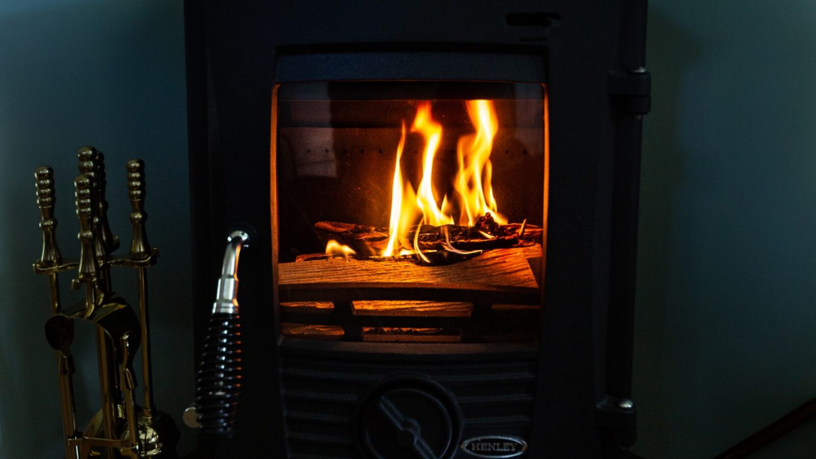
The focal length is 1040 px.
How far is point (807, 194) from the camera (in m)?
1.136
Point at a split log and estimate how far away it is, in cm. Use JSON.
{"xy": [417, 274], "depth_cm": 102.8}
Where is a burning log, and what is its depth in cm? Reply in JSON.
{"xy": [432, 236], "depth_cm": 104.4}
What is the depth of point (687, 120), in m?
1.164
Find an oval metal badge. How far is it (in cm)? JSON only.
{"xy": [494, 447], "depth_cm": 100.0}
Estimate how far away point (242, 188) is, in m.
0.969
